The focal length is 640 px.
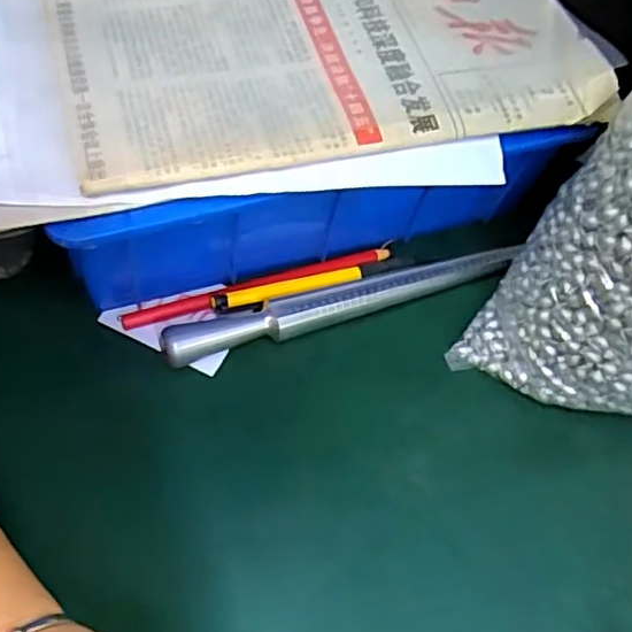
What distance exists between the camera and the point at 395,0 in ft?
1.149

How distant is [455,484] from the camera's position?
33.8 centimetres

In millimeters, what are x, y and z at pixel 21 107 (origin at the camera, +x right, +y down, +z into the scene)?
(-139, -98, 290)

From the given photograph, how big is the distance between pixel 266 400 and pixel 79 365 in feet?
0.340

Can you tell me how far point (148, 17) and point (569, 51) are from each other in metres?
0.217

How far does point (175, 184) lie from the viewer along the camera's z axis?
0.283 m

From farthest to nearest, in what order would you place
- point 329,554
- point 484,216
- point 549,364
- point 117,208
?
point 484,216, point 549,364, point 329,554, point 117,208

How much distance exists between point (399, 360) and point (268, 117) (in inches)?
5.98

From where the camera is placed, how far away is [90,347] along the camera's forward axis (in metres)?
0.340

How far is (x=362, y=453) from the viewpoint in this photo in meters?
0.341

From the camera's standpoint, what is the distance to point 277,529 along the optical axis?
31.2 cm

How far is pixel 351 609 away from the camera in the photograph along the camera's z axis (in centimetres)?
29.6

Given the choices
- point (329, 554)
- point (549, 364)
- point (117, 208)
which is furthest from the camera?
point (549, 364)

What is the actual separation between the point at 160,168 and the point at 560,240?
196 mm

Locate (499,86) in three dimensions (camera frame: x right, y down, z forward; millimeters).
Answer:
(89, -113, 334)

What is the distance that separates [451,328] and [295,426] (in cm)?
11.0

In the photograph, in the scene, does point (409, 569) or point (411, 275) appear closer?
point (409, 569)

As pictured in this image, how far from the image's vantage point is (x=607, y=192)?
303mm

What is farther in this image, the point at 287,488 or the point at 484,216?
the point at 484,216

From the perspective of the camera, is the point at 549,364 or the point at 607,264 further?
the point at 549,364

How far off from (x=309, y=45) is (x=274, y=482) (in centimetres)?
22.2

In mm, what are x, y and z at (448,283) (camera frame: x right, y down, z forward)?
(75, -18, 382)

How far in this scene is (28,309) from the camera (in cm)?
34.1
